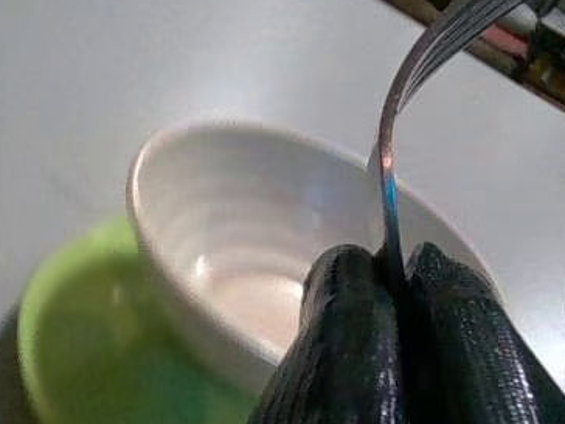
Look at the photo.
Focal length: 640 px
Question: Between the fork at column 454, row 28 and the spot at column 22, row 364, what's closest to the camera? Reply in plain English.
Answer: The fork at column 454, row 28 is closer.

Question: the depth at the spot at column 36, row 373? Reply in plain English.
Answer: Approximately 206 mm.

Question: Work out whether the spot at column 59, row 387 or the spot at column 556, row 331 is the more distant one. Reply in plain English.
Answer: The farther one is the spot at column 556, row 331.

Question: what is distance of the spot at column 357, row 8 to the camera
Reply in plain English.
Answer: Roughly 914 mm from the viewpoint.

